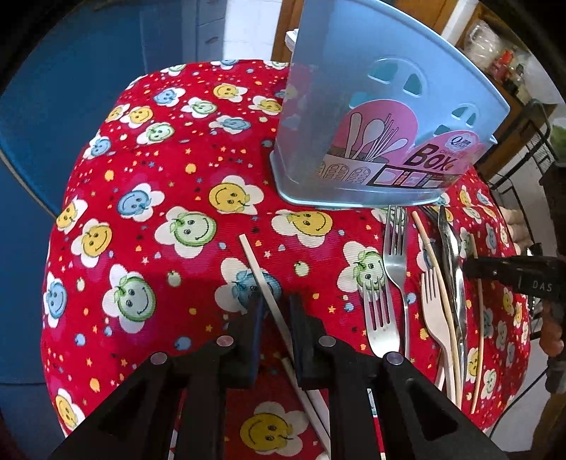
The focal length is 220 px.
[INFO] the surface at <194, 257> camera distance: 0.117 meters
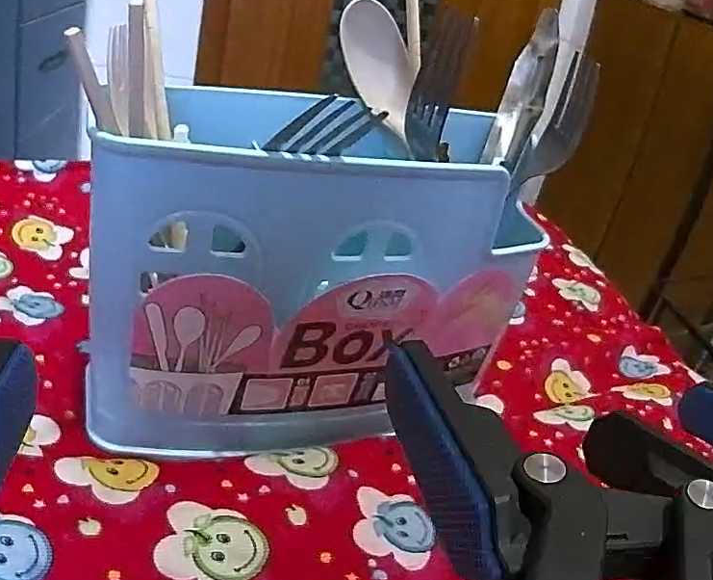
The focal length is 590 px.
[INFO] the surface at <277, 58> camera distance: 1.338 meters
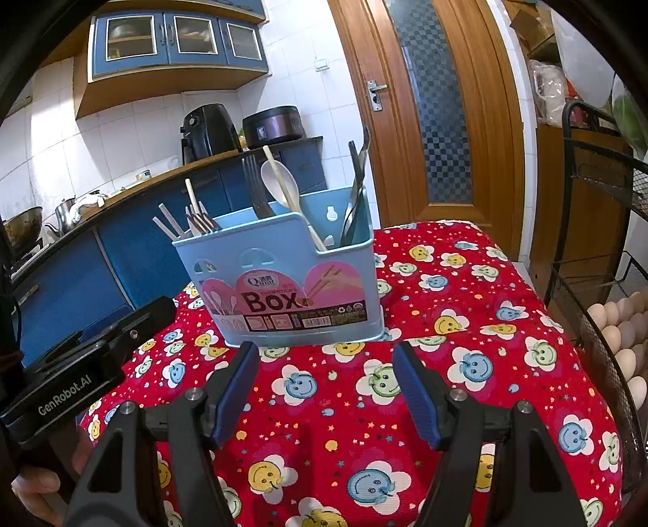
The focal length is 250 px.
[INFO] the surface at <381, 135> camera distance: 1.137 meters
